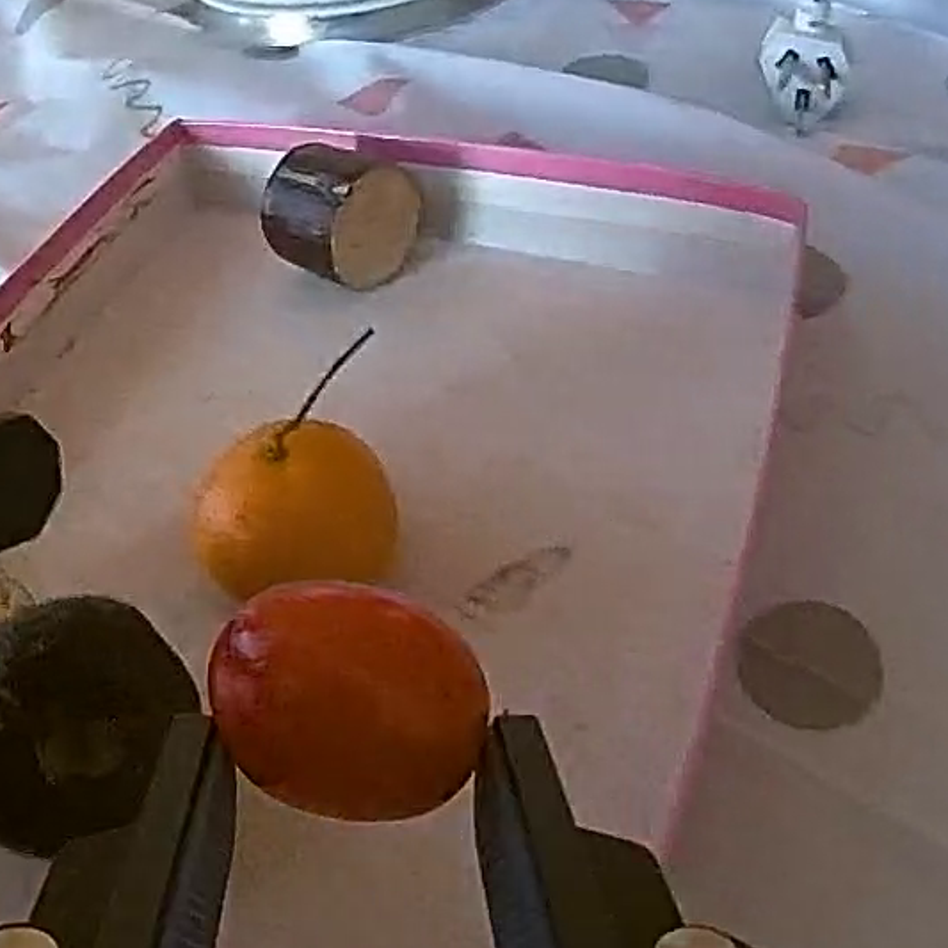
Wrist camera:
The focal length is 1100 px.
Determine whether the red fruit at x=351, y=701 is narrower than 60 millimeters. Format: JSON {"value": true}
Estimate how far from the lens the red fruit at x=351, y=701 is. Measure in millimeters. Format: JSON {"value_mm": 111}
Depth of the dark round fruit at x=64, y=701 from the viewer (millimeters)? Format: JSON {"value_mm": 179}
